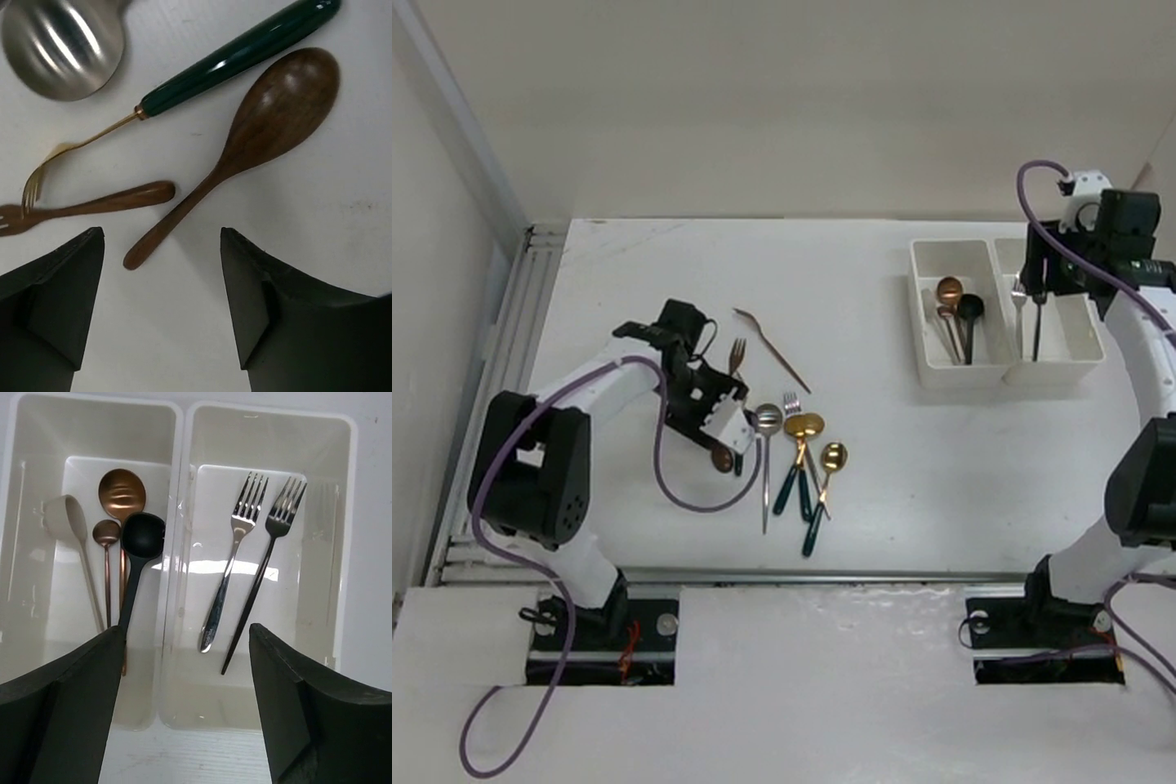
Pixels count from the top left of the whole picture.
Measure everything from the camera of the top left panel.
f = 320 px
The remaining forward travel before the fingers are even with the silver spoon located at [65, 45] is 5.3 cm.
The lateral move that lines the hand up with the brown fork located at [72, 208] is 5.6 cm to the left.
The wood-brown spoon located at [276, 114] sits 7.3 cm from the gripper's fingertips.
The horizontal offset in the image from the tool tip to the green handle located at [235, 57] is 3.1 cm to the right.
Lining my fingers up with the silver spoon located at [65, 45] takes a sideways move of 3.9 cm to the left.
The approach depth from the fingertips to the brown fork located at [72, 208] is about 4.1 cm.
